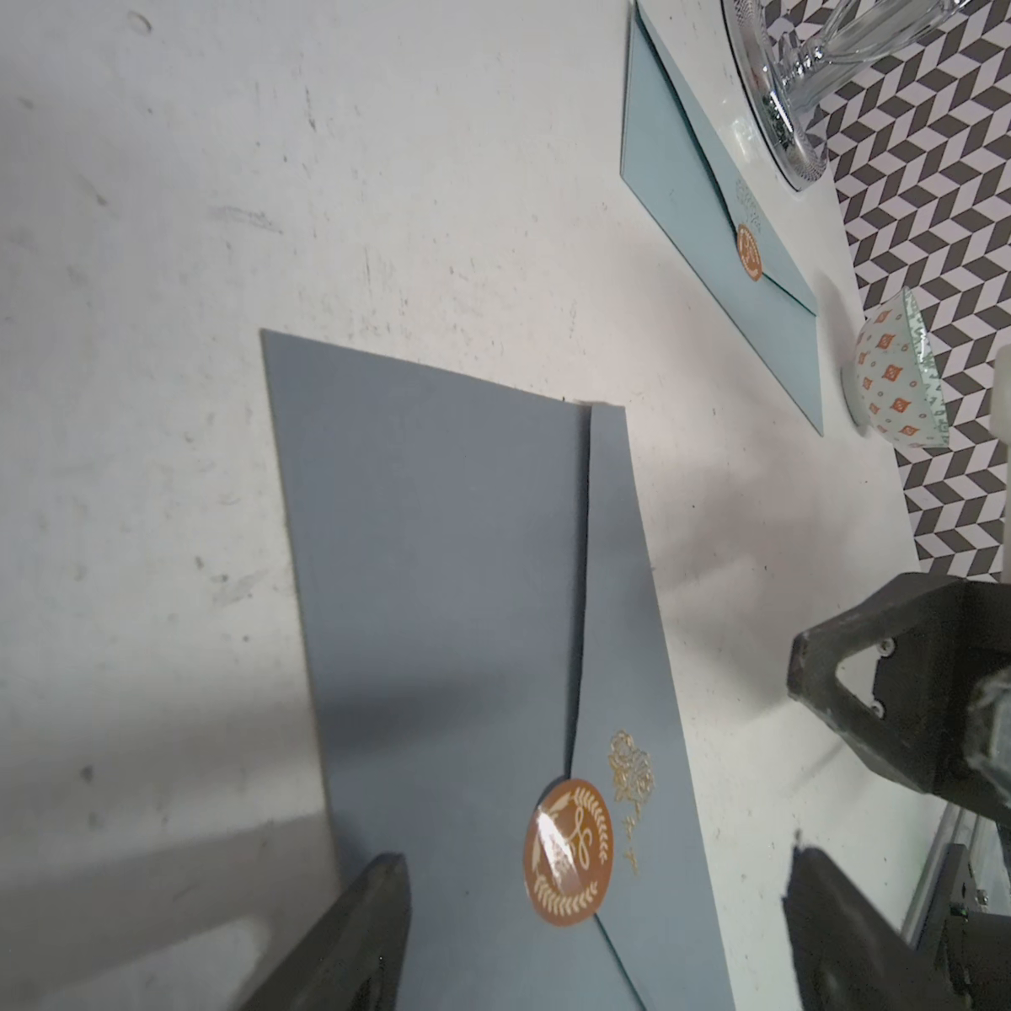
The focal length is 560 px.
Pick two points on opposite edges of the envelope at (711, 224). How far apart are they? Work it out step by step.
True size ≈ 22.5 cm
Edges: (626, 81), (822, 410)
Size in pixels = √((822 - 626)² + (410 - 81)²) = 383 px
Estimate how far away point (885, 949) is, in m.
0.07
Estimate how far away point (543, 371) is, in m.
0.17
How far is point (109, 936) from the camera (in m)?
0.07
